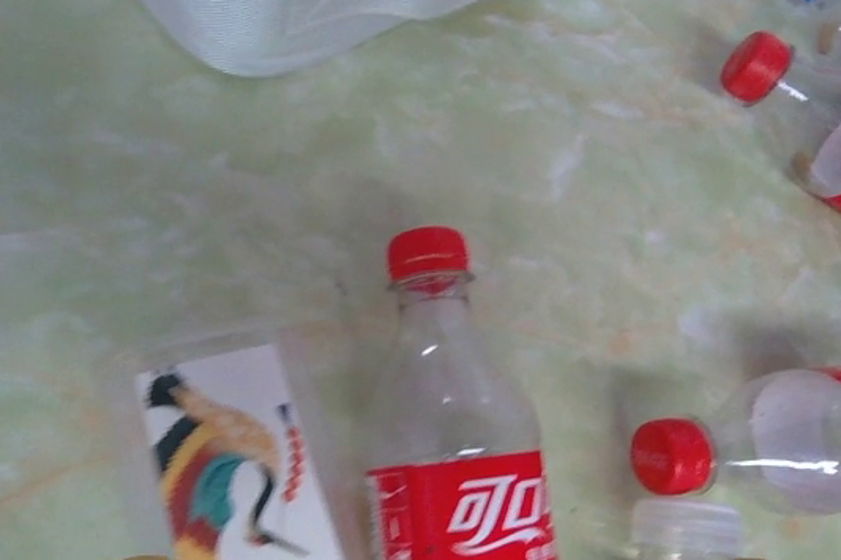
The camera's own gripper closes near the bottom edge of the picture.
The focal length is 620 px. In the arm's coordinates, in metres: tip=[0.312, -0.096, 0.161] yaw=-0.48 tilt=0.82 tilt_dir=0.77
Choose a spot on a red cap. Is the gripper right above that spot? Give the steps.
Red cap: pixel (759, 62)
Going straight down, the gripper lands at: (348, 534)
Gap right in the picture ~ 0.188 m
Gap up in the picture ~ 0.220 m
Picture right, in the arm's axes = (cos(yaw), sin(yaw)) = (cos(-0.48), sin(-0.48)) = (0.887, -0.462)
Picture up, in the arm's axes = (-sin(yaw), cos(yaw)) = (0.462, 0.887)
Move = gap right * picture right + gap up * picture up = 0.188 * (0.887, -0.462) + 0.220 * (0.462, 0.887) = (0.268, 0.108) m
Target = tip + move = (0.312, -0.096) + (0.268, 0.108) = (0.580, 0.012) m
Length of the move = sqrt(0.268**2 + 0.108**2) = 0.289 m
Lined up (within 0.02 m)? 0.289 >= 0.02, so no
